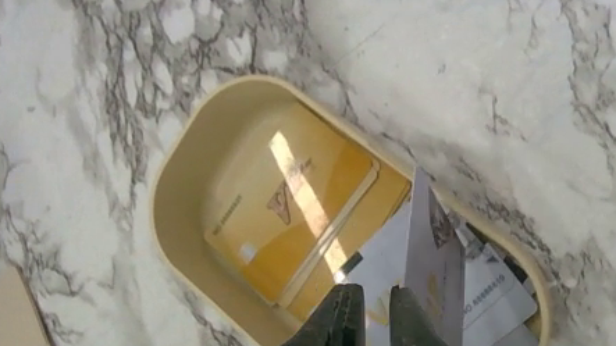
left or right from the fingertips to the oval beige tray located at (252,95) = left
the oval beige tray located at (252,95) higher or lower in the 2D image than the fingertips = higher
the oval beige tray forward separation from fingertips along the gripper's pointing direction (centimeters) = 14.6
